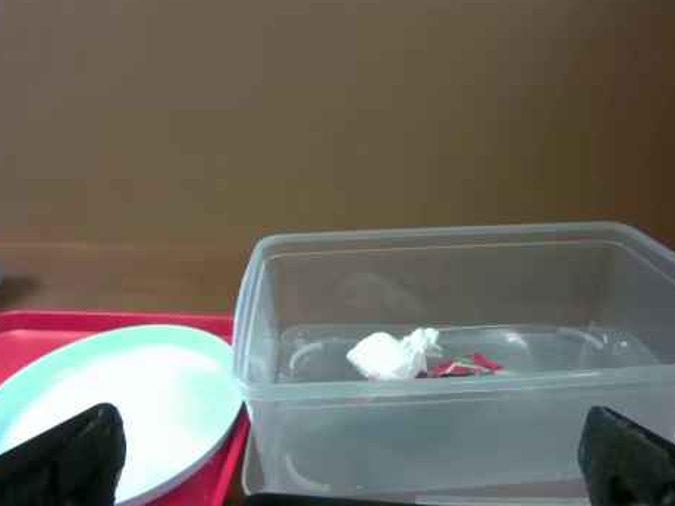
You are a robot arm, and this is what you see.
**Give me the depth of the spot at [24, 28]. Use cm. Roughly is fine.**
That's 54 centimeters.

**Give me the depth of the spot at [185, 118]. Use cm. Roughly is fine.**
That's 57 centimeters.

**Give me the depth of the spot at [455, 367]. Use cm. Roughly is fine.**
That's 36 centimeters.

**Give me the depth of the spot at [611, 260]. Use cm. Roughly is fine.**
That's 40 centimeters.

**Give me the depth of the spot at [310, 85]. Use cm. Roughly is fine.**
That's 55 centimeters.

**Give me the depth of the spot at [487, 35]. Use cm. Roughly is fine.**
That's 51 centimeters.

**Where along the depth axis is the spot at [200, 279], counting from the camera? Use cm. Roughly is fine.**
55 centimeters, roughly.

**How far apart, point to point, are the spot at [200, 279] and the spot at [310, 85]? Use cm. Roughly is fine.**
25 centimeters or so.

